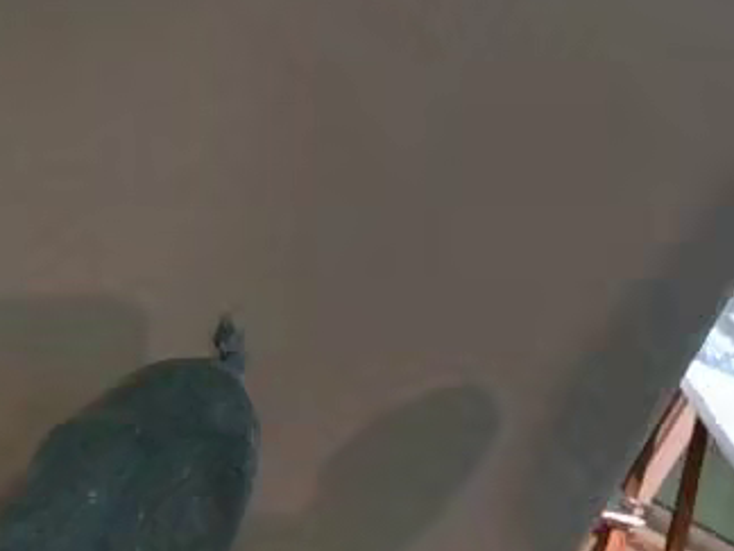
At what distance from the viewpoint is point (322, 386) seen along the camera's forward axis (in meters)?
0.226

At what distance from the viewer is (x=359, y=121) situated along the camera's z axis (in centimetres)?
19.8

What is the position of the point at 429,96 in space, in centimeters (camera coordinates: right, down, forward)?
(1.3, -3.6, 19.0)

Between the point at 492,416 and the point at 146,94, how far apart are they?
0.107 m

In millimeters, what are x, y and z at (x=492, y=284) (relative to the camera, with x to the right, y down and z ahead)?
(28, 2, 201)

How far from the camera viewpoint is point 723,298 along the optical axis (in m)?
0.184

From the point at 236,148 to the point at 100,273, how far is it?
53 mm

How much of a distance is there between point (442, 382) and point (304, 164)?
0.059 metres

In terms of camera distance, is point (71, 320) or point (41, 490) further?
point (71, 320)

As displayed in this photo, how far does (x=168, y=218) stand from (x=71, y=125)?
31 millimetres

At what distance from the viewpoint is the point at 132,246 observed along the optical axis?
231 millimetres

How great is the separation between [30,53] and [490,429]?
0.447ft

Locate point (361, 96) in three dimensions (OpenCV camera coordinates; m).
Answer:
(-0.001, -0.037, 0.196)

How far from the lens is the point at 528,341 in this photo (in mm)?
203

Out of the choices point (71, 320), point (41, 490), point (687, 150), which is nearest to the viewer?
point (41, 490)

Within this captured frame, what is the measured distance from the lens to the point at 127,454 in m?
0.073

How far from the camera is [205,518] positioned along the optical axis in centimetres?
8.3

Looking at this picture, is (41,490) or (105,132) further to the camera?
(105,132)

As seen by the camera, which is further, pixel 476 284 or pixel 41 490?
pixel 476 284

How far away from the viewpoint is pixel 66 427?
8.1cm

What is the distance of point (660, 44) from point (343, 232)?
7.9 cm

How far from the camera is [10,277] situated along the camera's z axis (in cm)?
25.0

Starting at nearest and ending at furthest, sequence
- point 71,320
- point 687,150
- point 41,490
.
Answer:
point 41,490, point 687,150, point 71,320
